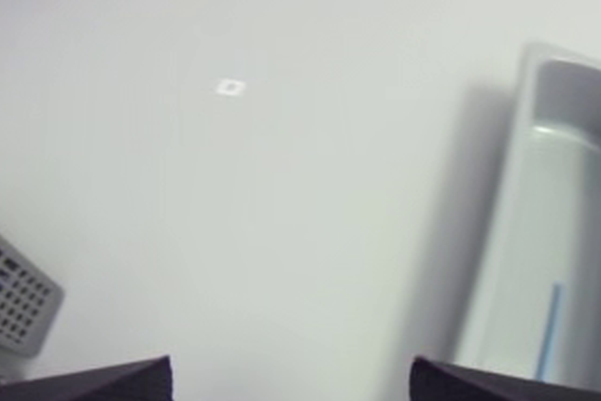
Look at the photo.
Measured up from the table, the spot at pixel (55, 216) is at 0.0 centimeters.
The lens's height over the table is 24.3 centimeters.
